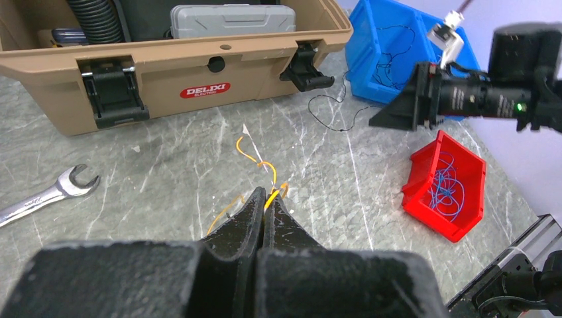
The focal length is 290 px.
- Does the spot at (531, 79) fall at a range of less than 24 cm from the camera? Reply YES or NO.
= NO.
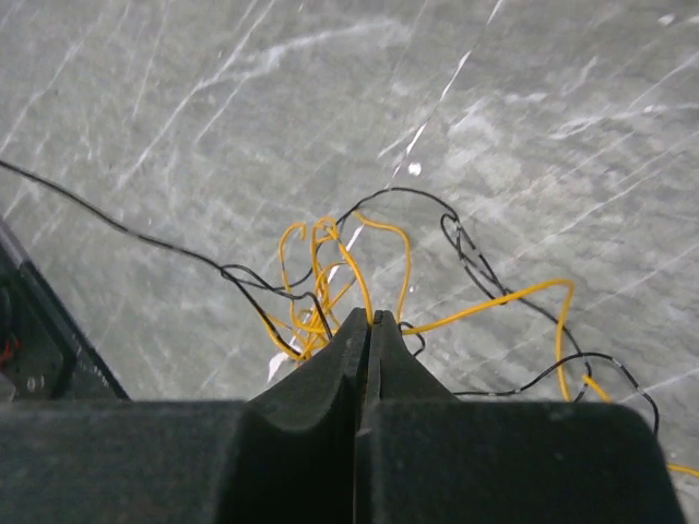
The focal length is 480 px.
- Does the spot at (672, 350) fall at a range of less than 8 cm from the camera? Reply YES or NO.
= NO.
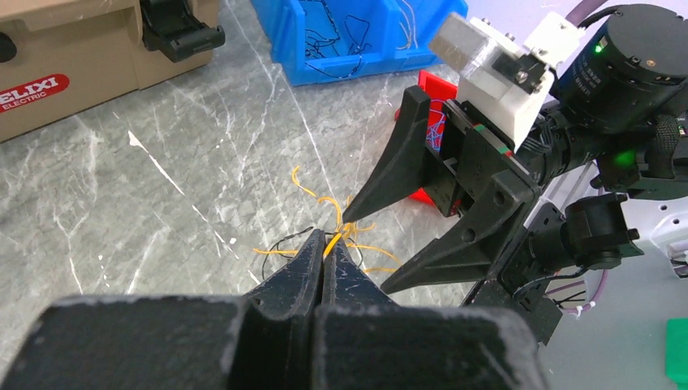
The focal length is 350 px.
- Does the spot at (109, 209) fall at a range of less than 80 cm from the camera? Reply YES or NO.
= YES.
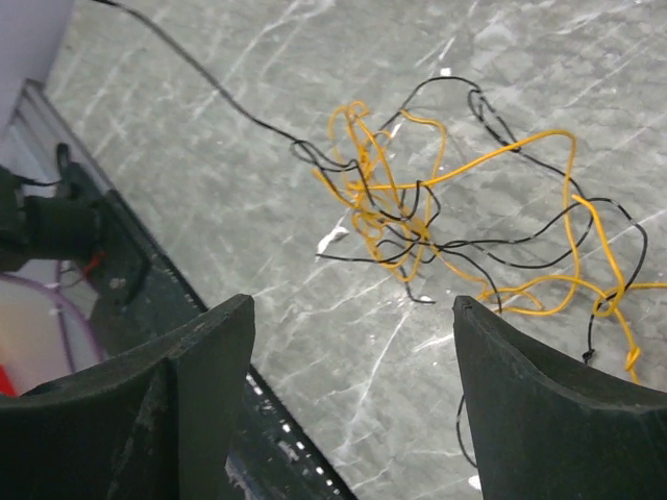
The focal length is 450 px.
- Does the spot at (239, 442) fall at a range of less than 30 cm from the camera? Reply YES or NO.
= NO.
